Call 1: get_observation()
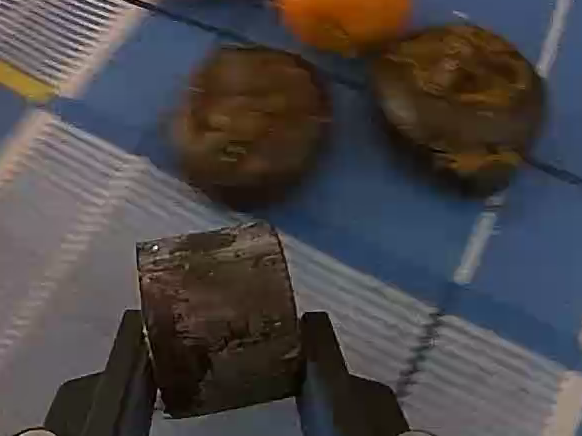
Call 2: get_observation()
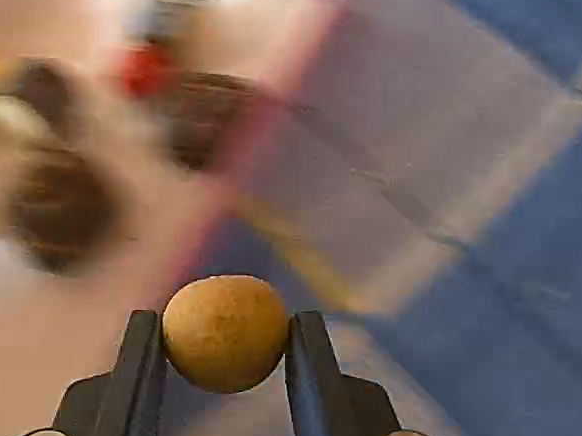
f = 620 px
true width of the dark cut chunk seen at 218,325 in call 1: 1.1 inches
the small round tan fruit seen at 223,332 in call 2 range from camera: 4.3 inches
